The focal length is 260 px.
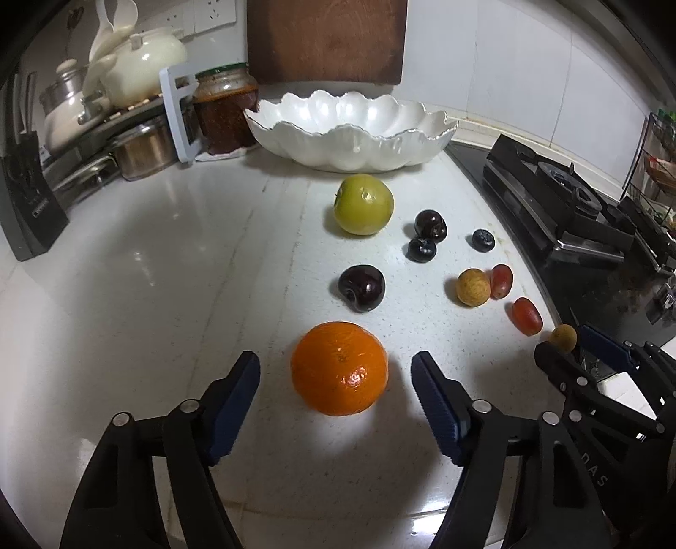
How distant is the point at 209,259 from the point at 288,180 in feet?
0.454

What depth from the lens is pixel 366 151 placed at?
22.5cm

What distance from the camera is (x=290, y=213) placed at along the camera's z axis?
0.767 feet

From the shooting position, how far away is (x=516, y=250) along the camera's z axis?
207 millimetres

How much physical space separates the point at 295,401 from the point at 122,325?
5.90 inches

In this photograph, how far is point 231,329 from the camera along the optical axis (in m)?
0.154

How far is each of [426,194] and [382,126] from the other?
0.212 metres

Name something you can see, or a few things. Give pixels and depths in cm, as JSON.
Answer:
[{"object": "orange", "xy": [339, 367], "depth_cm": 10.5}, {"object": "counter", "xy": [148, 295], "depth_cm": 17.1}, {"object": "white bowl", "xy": [350, 131], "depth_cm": 19.9}]

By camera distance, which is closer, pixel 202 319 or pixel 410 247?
pixel 202 319

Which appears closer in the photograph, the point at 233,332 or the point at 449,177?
the point at 233,332

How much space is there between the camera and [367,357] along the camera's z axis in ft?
0.360

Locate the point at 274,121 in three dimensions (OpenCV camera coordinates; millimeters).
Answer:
(-91, -249, 328)

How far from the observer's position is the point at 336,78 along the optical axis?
344 millimetres

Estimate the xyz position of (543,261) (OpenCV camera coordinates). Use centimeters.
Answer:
(20.3, -2.4, 19.2)

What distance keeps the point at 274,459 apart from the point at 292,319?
0.085m

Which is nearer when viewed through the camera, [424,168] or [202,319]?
[202,319]

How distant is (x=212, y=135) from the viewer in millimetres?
311

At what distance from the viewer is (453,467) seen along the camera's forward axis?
0.327 ft
